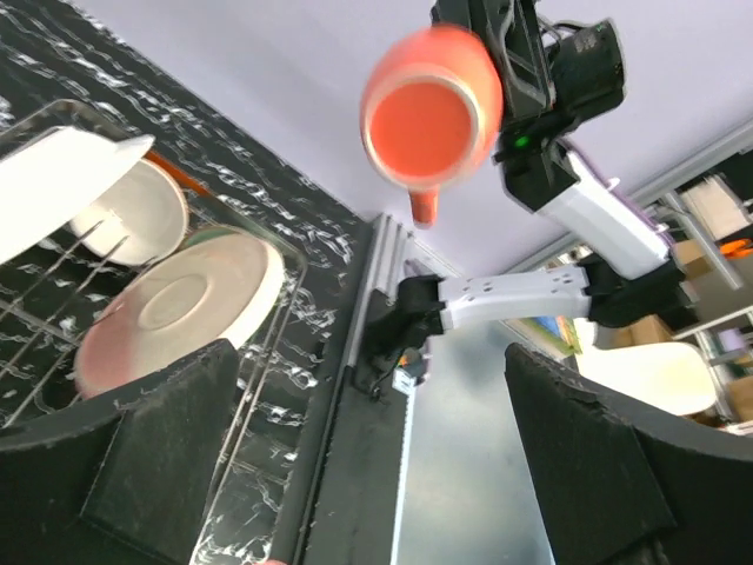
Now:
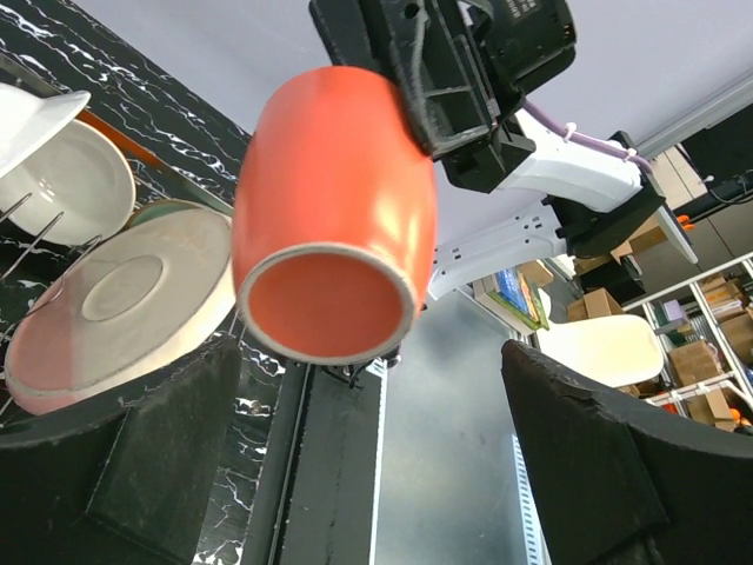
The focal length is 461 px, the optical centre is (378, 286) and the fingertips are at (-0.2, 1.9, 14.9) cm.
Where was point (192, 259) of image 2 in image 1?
[232, 278]
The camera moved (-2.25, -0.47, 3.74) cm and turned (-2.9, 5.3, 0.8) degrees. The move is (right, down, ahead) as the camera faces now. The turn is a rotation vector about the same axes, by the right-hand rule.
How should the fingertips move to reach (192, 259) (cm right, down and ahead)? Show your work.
Same point in image 1: (232, 278)
Lens distortion: small
With the camera's turn undone = (232, 278) rotated by (2.9, -5.3, -0.8) degrees = (183, 256)
Shift in x = 183 - 192 = -9 px, too small to triangulate
Depth by eye: about 35.6 cm
Right of the camera = (x - centre x) * depth / focal length = (192 - 378) * 35.6 / 461 = -14.4 cm
Down from the camera = (y - centre y) * depth / focal length = (259 - 286) * 35.6 / 461 = -2.1 cm
From the fingertips = (right, down, depth) - fingertips = (-14.4, -2.1, 35.6) - (-0.2, 1.9, 14.9) = (-14.2, -4.0, 20.7) cm
Between the fingers? no
